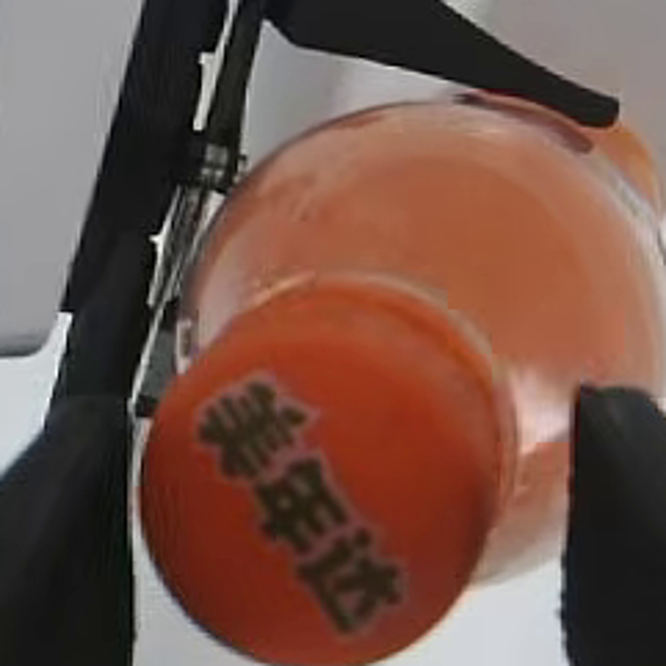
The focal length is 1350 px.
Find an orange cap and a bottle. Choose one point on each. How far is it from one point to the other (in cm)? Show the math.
Orange cap: at (324, 457), depth ≈ 10.9 cm
Bottle: at (404, 294), depth ≈ 11.8 cm
Offset across the image ≈ 1.4 cm
Depth offset = 11.8 - 10.9 = 0.9 cm
Distance = √(offset across the image² + depth offset²) = √(1.4² + 0.9²) = 1.7 cm
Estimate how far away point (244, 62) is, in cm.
24.0
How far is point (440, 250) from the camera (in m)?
0.140
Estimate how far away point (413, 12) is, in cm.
24.5
